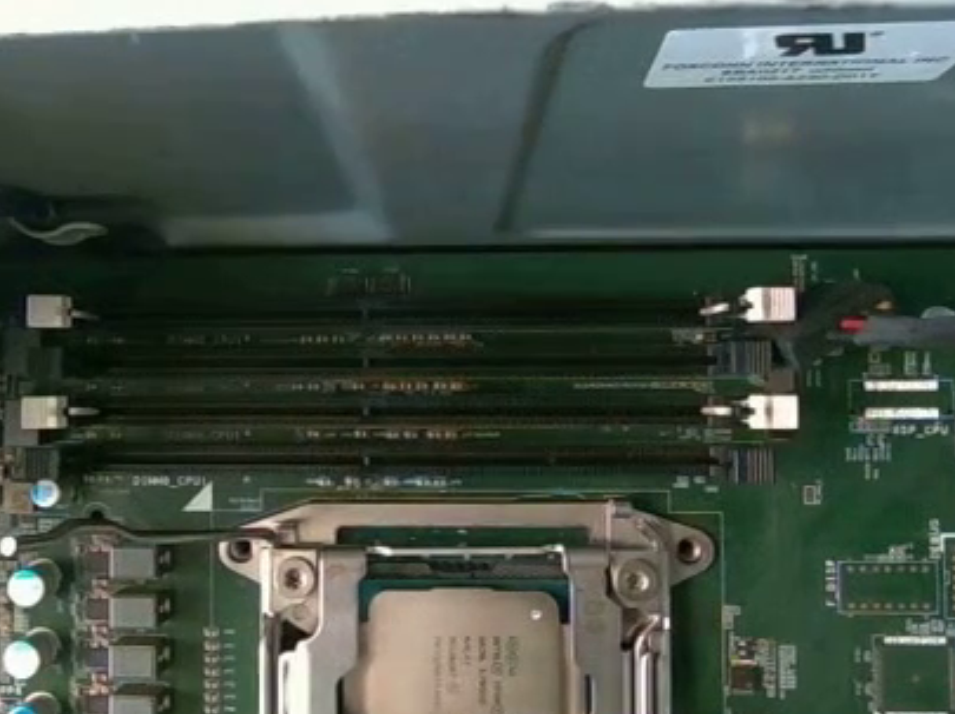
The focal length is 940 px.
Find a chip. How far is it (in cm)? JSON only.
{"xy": [451, 653], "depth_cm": 18.8}
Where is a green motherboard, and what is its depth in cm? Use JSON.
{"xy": [906, 639], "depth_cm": 19.1}
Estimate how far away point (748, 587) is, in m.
0.193
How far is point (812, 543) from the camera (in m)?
0.193
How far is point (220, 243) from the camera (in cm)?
20.3
